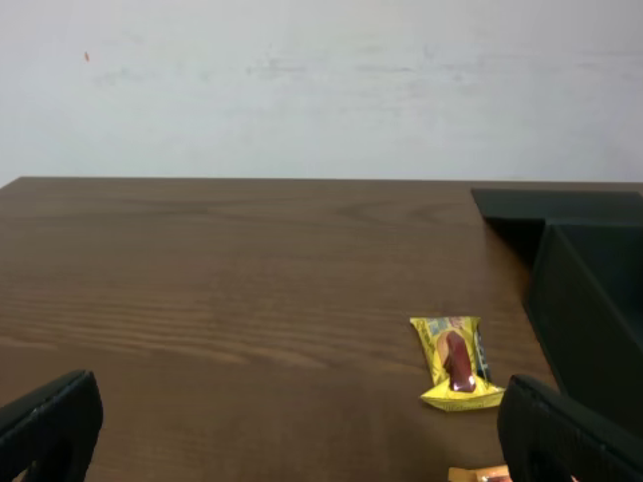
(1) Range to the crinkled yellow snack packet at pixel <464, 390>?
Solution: around 271 mm
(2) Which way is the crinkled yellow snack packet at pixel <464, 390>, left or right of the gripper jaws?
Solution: right
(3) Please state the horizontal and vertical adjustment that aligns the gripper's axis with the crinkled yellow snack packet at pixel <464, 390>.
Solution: 105 mm right and 131 mm down
